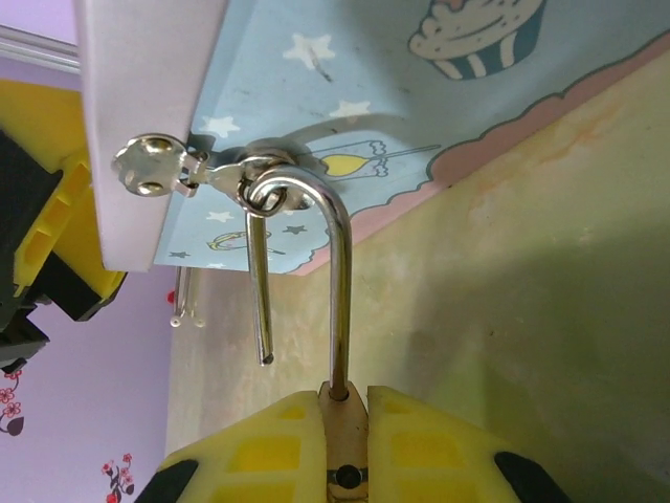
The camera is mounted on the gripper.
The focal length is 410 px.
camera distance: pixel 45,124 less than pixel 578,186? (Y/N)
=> N
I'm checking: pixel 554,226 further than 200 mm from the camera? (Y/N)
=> N
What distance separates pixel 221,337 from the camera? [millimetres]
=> 304 mm.
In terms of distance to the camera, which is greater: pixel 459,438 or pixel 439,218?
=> Pixel 439,218 is more distant.
